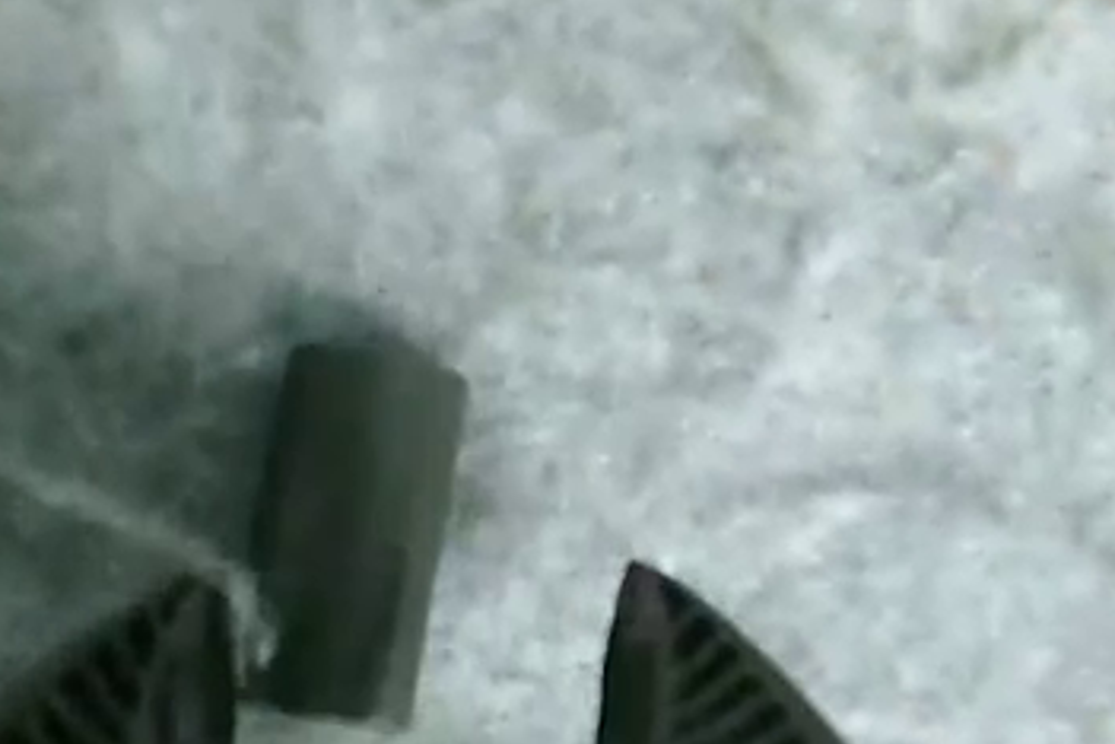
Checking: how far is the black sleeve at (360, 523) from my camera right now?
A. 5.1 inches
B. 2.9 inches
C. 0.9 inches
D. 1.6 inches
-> A. 5.1 inches
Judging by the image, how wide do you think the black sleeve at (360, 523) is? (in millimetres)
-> 18 millimetres
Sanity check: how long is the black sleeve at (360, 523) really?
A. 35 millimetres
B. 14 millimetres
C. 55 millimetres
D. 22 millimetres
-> A. 35 millimetres
